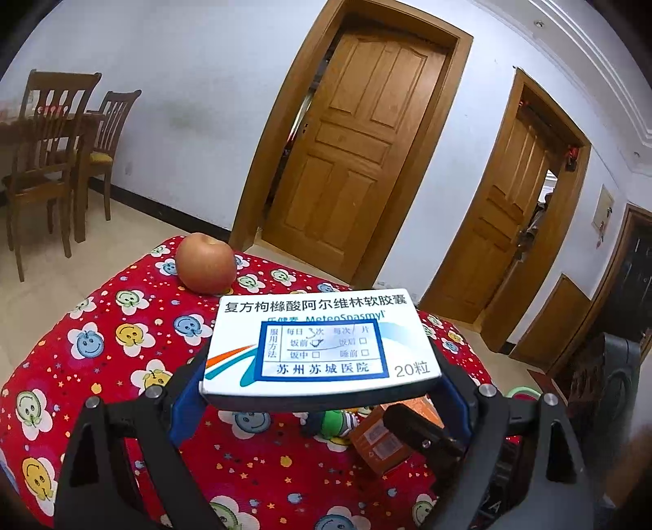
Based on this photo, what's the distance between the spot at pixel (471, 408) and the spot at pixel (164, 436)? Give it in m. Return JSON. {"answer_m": 0.09}
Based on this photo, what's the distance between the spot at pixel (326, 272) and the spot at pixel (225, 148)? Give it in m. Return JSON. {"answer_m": 1.12}
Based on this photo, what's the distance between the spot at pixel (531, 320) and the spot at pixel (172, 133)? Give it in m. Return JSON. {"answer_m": 3.19}
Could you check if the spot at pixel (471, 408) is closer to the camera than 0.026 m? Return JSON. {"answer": false}
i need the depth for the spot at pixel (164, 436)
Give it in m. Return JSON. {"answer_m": 0.05}
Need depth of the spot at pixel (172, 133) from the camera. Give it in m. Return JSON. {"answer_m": 1.32}
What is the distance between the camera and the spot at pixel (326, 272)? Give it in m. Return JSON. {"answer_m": 1.85}
